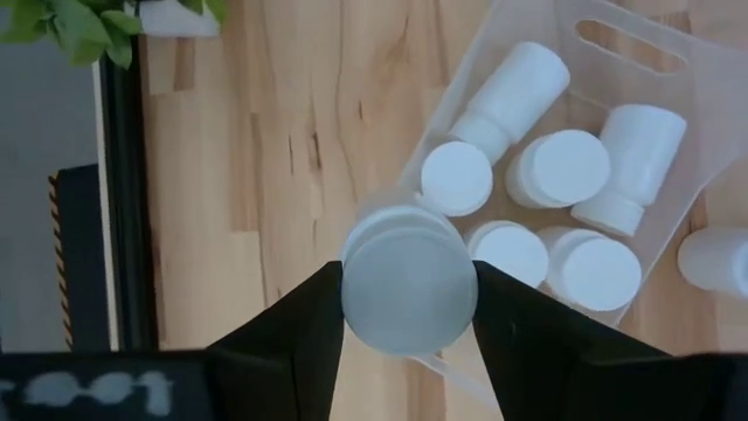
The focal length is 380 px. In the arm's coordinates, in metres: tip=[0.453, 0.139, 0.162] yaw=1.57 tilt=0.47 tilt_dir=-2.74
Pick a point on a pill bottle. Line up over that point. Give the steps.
Pill bottle: at (408, 284)
Going straight down, the gripper lands at: (411, 280)
Offset right in the image ≈ 0.001 m
Offset up in the image ≈ 0.000 m
Image right, in the arm's axes = (cos(yaw), sin(yaw)) = (cos(1.57), sin(1.57)) = (0.001, 1.000)
Image up, in the arm's axes = (-sin(yaw), cos(yaw)) = (-1.000, 0.001)
Move = offset right · image right + offset up · image up = 0.001 · (0.001, 1.000) + 0.000 · (-1.000, 0.001) = (0.000, 0.001) m
Target = tip + move = (0.453, 0.139) + (0.000, 0.001) = (0.453, 0.140) m
Distance to move = √(0.000² + 0.001²) = 0.001 m
Lined up before moving (within 0.02 m)? 0.001 < 0.02, so yes
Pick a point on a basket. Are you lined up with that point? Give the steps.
Basket: at (655, 54)
Going straight down, the gripper lands at: (411, 280)
Offset right in the image ≈ 0.144 m
Offset up in the image ≈ 0.134 m
Image right, in the arm's axes = (cos(yaw), sin(yaw)) = (cos(1.57), sin(1.57)) = (0.001, 1.000)
Image up, in the arm's axes = (-sin(yaw), cos(yaw)) = (-1.000, 0.001)
Move = offset right · image right + offset up · image up = 0.144 · (0.001, 1.000) + 0.134 · (-1.000, 0.001) = (-0.134, 0.144) m
Target = tip + move = (0.453, 0.139) + (-0.134, 0.144) = (0.319, 0.283) m
Distance to move = √((-0.134)² + 0.144²) = 0.197 m
Lined up (within 0.02 m)? 0.197 ≥ 0.02, so no
